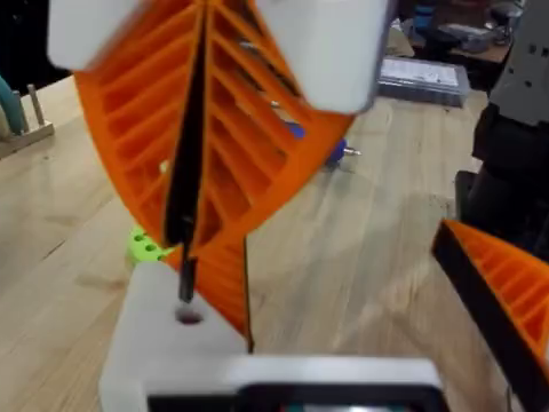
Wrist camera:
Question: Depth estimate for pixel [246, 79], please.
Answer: Approximately 12.5 centimetres

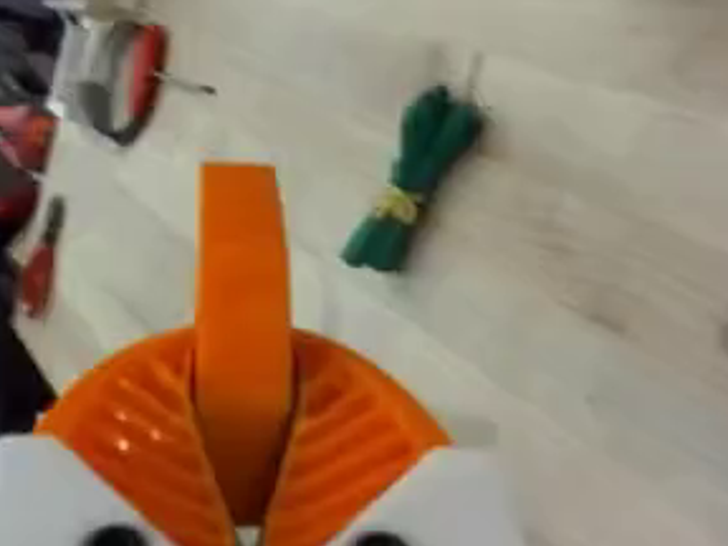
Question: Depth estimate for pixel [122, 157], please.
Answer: Approximately 78.7 centimetres

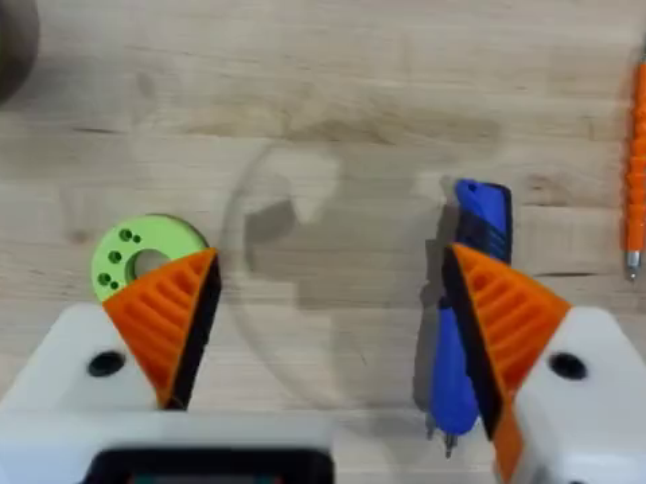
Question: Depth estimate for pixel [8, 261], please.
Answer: Approximately 39.0 centimetres

